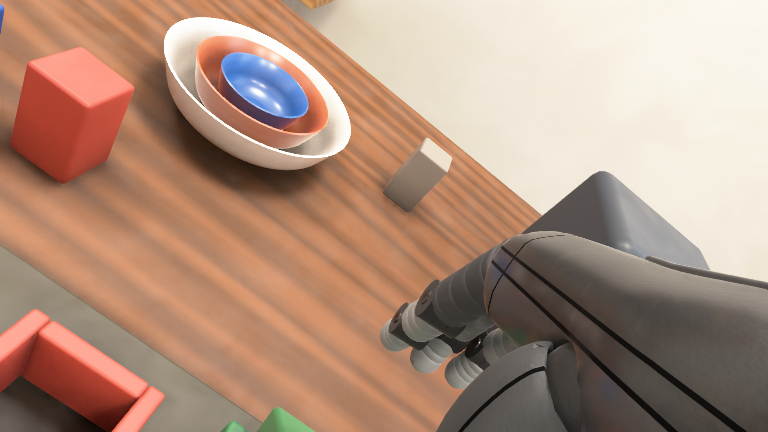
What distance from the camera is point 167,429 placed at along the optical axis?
26.6cm

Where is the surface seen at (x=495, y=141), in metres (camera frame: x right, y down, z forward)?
(0.404, -0.270, 1.777)

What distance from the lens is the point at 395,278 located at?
0.489 m

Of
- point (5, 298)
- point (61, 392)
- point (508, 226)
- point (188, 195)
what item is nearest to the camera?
point (61, 392)

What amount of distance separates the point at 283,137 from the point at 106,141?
144 mm

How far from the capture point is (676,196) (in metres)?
1.711

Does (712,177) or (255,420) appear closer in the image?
(255,420)

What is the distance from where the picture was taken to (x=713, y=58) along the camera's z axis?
4.835 ft

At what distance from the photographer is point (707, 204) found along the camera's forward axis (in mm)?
1698

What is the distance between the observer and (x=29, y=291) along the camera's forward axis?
26.9cm

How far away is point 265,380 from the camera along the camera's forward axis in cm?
33.6

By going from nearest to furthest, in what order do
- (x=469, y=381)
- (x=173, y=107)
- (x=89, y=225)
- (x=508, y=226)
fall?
(x=469, y=381)
(x=89, y=225)
(x=173, y=107)
(x=508, y=226)

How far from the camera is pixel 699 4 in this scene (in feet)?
4.642

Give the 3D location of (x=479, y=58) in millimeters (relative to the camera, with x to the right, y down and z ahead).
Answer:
(320, -528, 1645)

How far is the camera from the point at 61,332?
0.218 m

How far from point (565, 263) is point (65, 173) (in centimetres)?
35.0

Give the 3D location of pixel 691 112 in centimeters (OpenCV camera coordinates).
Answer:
(98.0, -33.0, 156.4)

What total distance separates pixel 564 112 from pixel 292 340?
1528 mm

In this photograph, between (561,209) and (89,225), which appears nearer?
(89,225)

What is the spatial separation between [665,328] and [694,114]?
181.4 cm

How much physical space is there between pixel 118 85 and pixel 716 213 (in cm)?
192.0

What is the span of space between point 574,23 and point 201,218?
1.474 m
